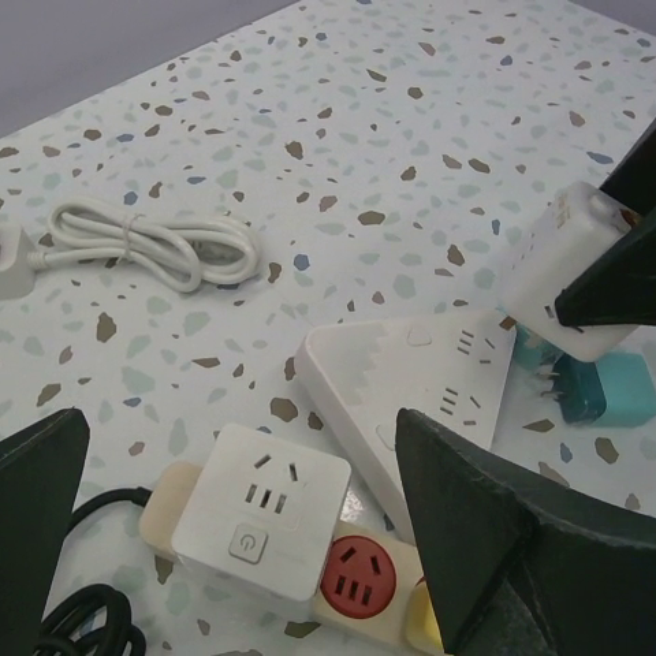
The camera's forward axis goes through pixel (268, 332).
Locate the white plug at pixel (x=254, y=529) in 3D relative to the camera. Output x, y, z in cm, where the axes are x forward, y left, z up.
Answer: (20.6, 0.5, -7.6)
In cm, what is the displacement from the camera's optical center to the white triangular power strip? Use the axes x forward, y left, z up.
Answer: (30.4, -9.8, -1.9)
